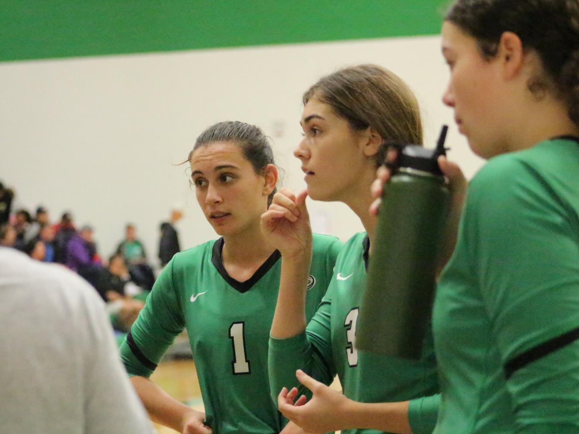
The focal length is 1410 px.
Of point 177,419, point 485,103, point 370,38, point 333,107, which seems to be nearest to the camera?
point 485,103

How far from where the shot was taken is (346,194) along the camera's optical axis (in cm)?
333

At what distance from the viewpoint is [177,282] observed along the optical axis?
4281 mm

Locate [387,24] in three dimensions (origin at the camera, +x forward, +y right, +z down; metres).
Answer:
(12.60, 0.88, -1.72)

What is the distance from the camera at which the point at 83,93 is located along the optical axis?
20.5 metres

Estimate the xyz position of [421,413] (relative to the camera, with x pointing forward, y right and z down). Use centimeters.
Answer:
(274, 26, 38)

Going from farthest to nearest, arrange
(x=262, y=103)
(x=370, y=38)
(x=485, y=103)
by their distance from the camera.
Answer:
1. (x=262, y=103)
2. (x=370, y=38)
3. (x=485, y=103)

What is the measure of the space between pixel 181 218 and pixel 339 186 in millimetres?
16081

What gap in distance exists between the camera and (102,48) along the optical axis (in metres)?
13.0

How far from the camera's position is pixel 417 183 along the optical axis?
6.74ft

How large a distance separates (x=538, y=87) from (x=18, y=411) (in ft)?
2.73

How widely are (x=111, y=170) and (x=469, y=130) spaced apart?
18814 millimetres

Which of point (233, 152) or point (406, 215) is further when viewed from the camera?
point (233, 152)

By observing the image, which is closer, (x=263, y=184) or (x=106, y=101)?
(x=263, y=184)

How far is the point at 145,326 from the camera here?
4.30m

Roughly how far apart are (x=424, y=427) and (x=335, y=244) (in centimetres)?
145

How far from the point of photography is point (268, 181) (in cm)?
447

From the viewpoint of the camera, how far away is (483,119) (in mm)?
2029

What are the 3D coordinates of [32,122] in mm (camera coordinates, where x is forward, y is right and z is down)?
(21185, -3870, -1423)

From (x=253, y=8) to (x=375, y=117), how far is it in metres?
9.00

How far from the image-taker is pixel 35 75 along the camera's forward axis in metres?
21.0

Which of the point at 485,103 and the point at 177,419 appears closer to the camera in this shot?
the point at 485,103

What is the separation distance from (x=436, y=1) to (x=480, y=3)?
33.7 ft
